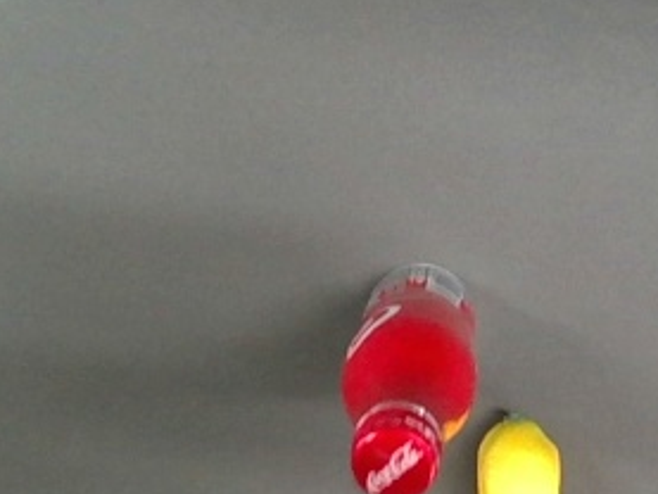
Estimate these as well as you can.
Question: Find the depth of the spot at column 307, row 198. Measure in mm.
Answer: 437 mm.

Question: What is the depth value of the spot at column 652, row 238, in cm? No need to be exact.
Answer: 42 cm.

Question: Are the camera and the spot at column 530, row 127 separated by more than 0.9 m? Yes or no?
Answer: No.

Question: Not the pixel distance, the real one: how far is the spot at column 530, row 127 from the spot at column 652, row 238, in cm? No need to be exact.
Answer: 8 cm.

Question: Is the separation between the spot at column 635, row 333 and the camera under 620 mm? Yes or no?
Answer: Yes.

